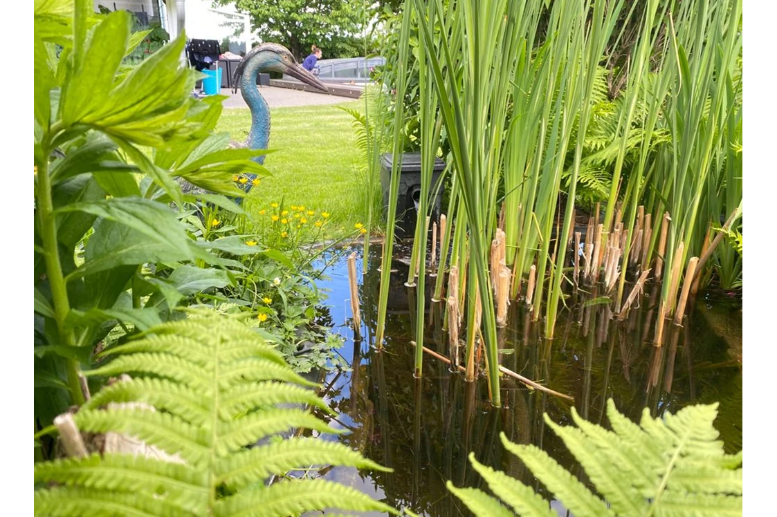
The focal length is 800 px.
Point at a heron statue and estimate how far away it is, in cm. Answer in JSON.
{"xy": [256, 99], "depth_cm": 256.0}
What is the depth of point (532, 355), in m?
1.735
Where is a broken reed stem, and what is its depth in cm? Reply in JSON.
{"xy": [505, 372], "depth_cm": 161.2}
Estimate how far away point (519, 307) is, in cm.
197.5
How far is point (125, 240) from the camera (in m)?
0.875
